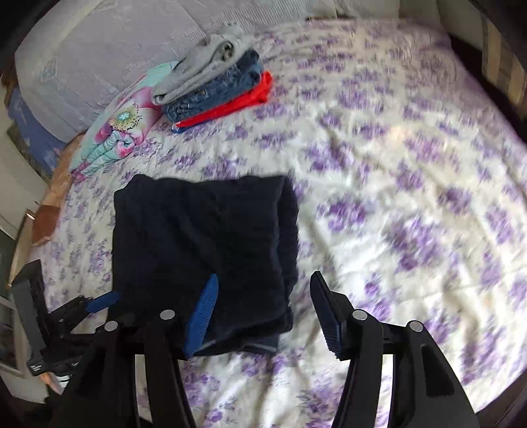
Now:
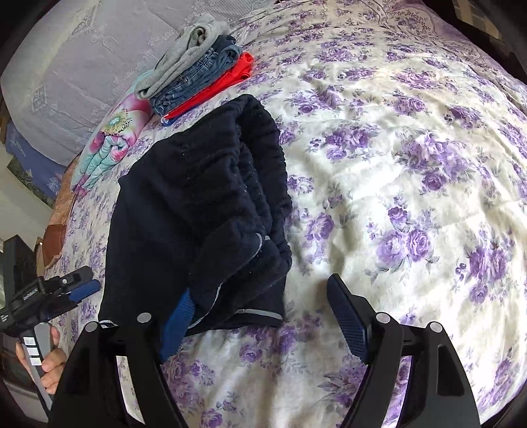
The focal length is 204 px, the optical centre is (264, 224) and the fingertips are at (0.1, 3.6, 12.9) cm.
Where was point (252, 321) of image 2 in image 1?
[253, 351]
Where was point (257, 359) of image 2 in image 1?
[255, 375]
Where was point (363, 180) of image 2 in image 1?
[353, 256]
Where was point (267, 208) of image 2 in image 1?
[282, 279]
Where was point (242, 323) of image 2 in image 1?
[245, 350]
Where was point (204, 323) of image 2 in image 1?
[213, 349]
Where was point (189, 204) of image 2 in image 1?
[221, 258]
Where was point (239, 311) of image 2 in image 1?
[245, 345]
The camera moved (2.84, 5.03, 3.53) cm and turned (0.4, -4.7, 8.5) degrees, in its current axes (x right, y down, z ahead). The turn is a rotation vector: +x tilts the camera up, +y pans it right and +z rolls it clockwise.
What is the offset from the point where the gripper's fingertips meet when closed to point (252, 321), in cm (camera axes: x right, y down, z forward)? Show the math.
Same point in image 1: (253, 351)
Lens distortion: too large to triangulate
Estimated depth ≈ 11.1 cm
Right of the camera ≈ -0.7 cm
Down from the camera ≈ 5.8 cm
From the fingertips = (right, down, depth) - fingertips = (-0.7, 5.8, 11.1) - (0.1, 3.6, 12.9) = (-0.8, 2.2, -1.8) cm
If I closed now, would that point be between the fingertips? maybe
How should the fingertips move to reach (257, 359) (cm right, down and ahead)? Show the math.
Same point in image 1: (255, 375)
Lens distortion: too large to triangulate
Estimated depth ≈ 11.1 cm
Right of the camera ≈ -0.5 cm
Down from the camera ≈ 8.8 cm
From the fingertips = (right, down, depth) - fingertips = (-0.5, 8.8, 11.1) - (0.1, 3.6, 12.9) = (-0.6, 5.2, -1.8) cm
If I closed now, would that point be between the fingertips? no
